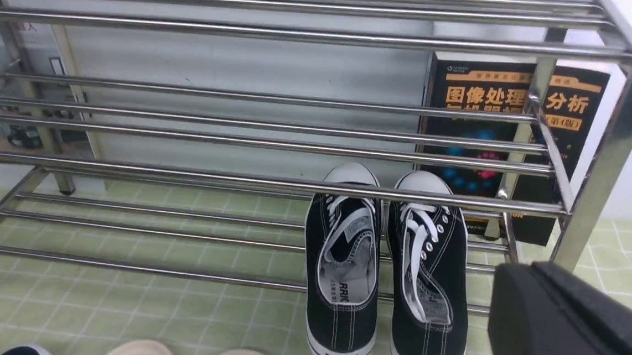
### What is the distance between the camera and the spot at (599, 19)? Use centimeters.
The camera is 42.7 cm from the spot at (599, 19).

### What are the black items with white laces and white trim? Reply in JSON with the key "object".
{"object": "shoes"}

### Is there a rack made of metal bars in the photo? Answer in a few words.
Yes, there is.

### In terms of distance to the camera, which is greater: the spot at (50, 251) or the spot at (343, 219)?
The spot at (50, 251) is the more distant one.

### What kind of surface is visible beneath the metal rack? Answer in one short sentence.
It is a pale green surface with a grid of lines.

